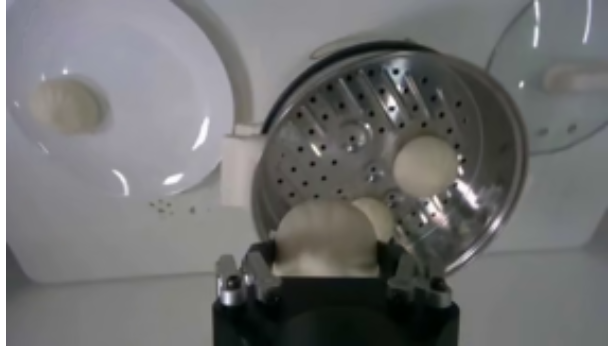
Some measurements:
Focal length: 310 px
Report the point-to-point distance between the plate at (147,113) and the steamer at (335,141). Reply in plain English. Straight-line distance, the plate at (147,113) to the steamer at (335,141): 304 mm.
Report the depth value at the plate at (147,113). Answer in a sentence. The image puts the plate at (147,113) at a depth of 474 mm.
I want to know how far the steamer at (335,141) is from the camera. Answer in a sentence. The steamer at (335,141) has a depth from the camera of 375 mm.
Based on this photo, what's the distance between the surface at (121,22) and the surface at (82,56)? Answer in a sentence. As the crow flies, the surface at (121,22) to the surface at (82,56) is 79 mm.
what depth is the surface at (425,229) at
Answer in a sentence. The range from the camera to the surface at (425,229) is 442 mm.
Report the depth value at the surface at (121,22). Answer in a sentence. The camera sees the surface at (121,22) at a depth of 412 mm.
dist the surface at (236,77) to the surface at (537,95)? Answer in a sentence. Between the surface at (236,77) and the surface at (537,95), the distance is 500 mm.
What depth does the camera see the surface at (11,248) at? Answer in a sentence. The distance between the lens and the surface at (11,248) is 572 mm.
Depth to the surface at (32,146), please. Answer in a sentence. The estimated depth of the surface at (32,146) from the camera is 485 mm.
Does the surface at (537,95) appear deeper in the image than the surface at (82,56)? Yes.
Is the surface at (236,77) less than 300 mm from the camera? No.
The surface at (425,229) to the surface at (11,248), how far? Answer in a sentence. The Euclidean distance from the surface at (425,229) to the surface at (11,248) measures 737 mm.
